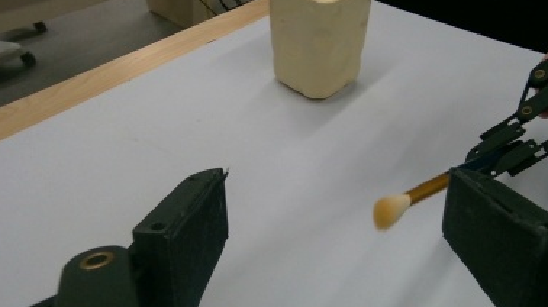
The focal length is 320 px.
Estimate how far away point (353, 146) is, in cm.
30.4
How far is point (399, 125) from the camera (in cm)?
32.5
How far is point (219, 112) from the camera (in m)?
0.337
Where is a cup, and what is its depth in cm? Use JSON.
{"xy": [319, 39], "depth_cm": 28.7}
